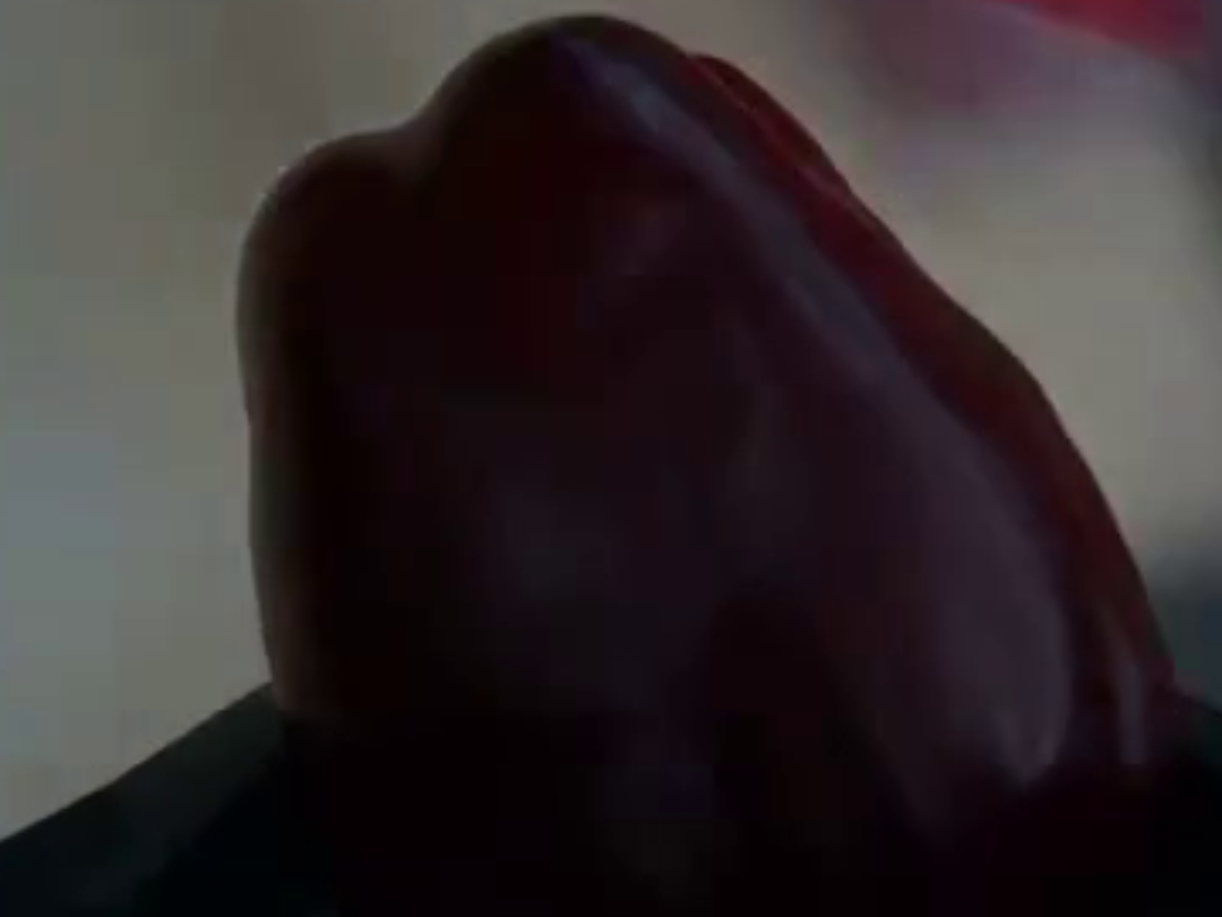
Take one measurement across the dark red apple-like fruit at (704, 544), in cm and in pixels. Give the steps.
Physical size ≈ 6.1 cm
Endpoints: (276, 687), (1061, 425)
Apparent size = sqrt((1061 - 276)^2 + (687 - 425)^2) = 828 px
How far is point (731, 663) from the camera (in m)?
0.073
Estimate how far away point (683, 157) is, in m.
0.076
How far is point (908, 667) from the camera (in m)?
0.073
